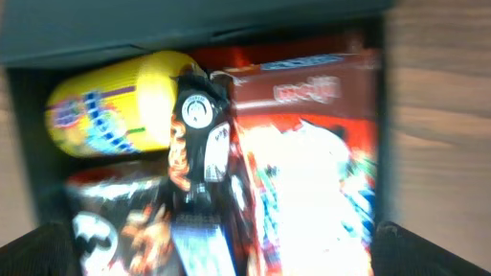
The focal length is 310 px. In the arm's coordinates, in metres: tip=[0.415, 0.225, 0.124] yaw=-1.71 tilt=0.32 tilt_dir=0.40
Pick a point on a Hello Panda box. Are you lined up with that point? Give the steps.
Hello Panda box: at (303, 99)
Spot straight below the gripper: (238, 189)
Error right in the picture ≈ 0.027 m
Error up in the picture ≈ 0.043 m
Picture right, in the arm's axes = (cos(yaw), sin(yaw)) = (cos(-1.71), sin(-1.71)) = (-0.139, -0.990)
Picture up, in the arm's axes = (-sin(yaw), cos(yaw)) = (0.990, -0.139)
Move = error right * picture right + error up * picture up = 0.027 * (-0.139, -0.990) + 0.043 * (0.990, -0.139) = (0.039, -0.033) m
Target = tip + move = (0.415, 0.225) + (0.039, -0.033) = (0.454, 0.192) m
Distance to move = sqrt(0.039^2 + (-0.033)^2) = 0.051 m
Lined up (within 0.02 m)? 0.051 >= 0.02, so no
